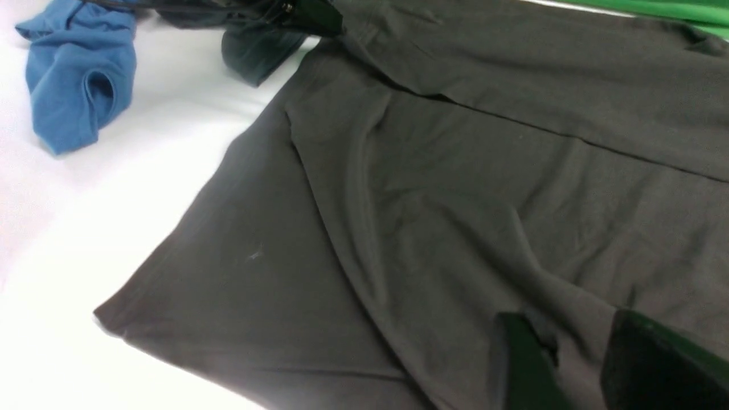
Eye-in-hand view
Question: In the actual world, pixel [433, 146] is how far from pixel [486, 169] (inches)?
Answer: About 2 inches apart.

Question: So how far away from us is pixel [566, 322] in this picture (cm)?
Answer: I'd estimate 37 centimeters.

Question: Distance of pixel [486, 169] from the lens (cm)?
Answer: Roughly 46 centimeters.

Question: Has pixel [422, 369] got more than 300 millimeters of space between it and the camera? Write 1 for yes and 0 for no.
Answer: 1

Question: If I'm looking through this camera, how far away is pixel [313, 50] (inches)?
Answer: Pixel [313, 50] sits about 24 inches away.

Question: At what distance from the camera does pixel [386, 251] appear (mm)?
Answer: I'd estimate 434 millimeters.

